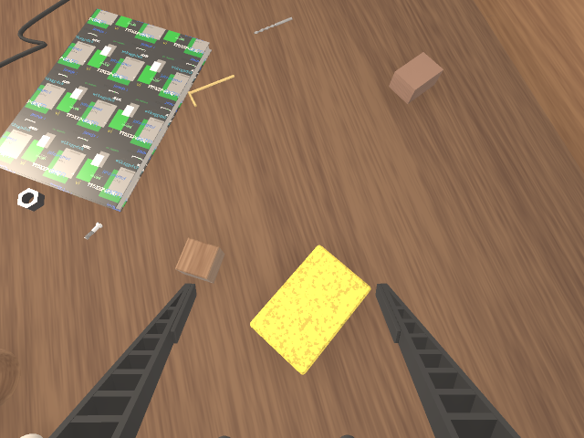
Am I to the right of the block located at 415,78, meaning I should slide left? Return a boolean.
False
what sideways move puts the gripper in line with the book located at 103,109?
20.3 centimetres to the left, roughly.
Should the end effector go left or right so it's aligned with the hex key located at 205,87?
Confirmed: left.
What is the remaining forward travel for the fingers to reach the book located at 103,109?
Something like 23.5 centimetres.
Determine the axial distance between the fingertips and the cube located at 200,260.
10.4 centimetres ahead.
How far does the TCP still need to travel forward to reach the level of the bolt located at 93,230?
The bolt located at 93,230 is 14.7 centimetres ahead.
